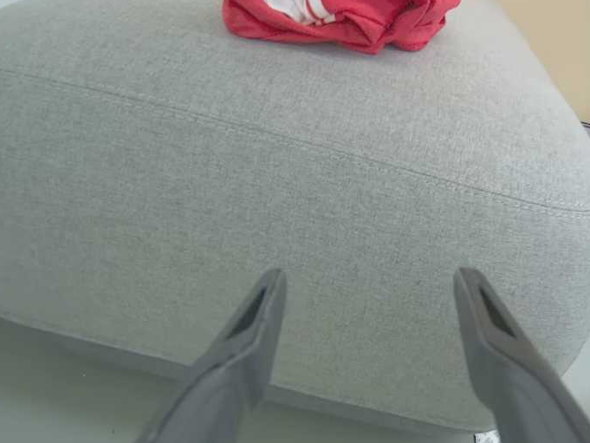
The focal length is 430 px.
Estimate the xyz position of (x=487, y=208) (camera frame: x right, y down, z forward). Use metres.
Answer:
(0.125, -0.009, 0.264)

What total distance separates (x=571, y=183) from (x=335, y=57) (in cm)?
19.5

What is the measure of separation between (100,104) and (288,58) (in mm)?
128

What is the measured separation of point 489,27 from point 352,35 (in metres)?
0.282

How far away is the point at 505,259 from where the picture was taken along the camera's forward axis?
0.264 m

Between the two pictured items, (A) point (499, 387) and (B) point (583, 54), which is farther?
(B) point (583, 54)

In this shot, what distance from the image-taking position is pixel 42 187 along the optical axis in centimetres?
30.8

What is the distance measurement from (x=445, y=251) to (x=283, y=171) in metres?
0.117

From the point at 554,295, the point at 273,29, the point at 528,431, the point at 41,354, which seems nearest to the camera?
the point at 528,431

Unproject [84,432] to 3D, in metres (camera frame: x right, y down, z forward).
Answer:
(-0.199, 0.201, 0.425)

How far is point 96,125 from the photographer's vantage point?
0.292m

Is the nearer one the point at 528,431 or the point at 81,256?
the point at 528,431

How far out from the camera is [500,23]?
55.5 centimetres

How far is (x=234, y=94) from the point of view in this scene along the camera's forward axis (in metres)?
0.293

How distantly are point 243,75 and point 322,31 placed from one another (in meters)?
0.071

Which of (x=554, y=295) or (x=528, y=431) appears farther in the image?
(x=554, y=295)

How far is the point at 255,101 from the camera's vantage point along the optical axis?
0.290 m

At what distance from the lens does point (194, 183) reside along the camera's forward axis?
0.938ft

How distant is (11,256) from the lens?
346mm

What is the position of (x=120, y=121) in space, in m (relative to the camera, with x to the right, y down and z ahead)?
(-0.109, -0.063, 0.290)

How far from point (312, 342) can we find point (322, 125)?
160 mm

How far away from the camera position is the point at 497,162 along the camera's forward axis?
0.899 ft

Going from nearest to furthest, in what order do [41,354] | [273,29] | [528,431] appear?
[528,431] < [273,29] < [41,354]
